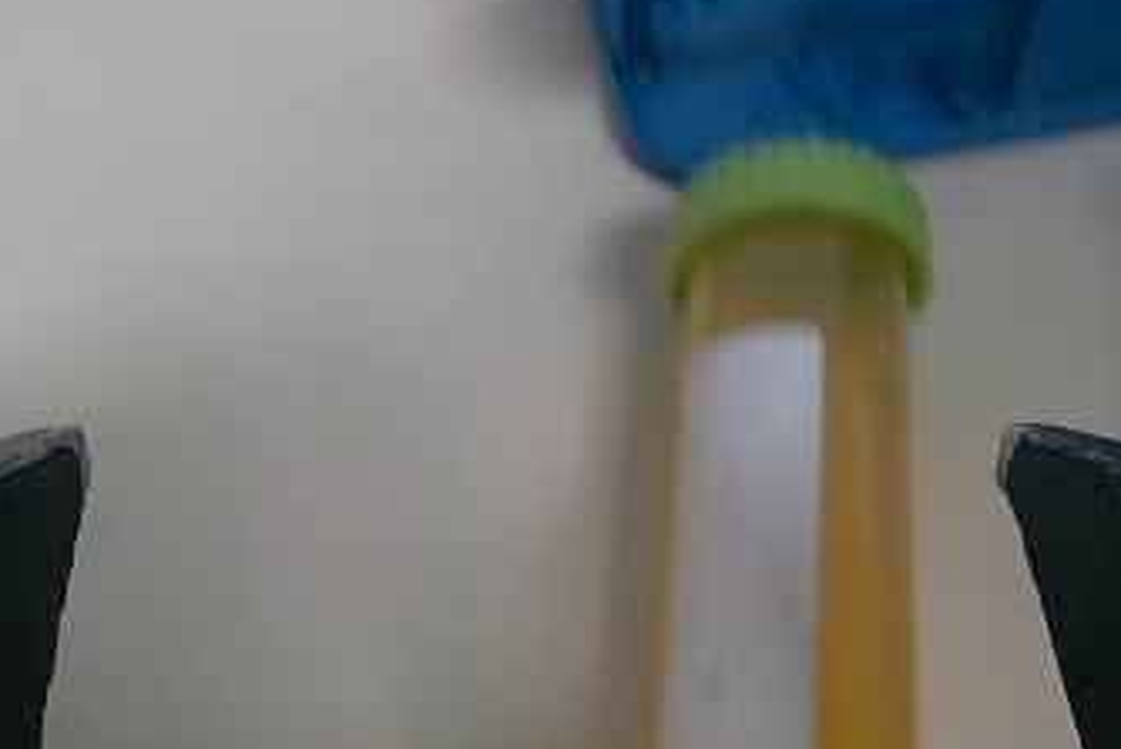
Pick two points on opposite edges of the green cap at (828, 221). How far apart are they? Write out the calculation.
Physical span ≈ 3.1 cm
Opposite edges: (679, 221), (928, 221)
Apparent span = 928 − 679 = 249 px
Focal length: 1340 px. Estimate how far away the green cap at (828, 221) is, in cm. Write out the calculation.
Distance = focal length × physical span ÷ apparent span = 1340 × 3.1 ÷ 249 = 16.7 cm
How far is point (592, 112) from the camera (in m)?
0.217
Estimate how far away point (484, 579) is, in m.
0.170
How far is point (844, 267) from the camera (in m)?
0.162
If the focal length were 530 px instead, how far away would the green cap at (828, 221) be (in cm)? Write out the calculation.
Distance = focal length × physical span ÷ apparent span = 530 × 3.1 ÷ 249 = 6.6 cm
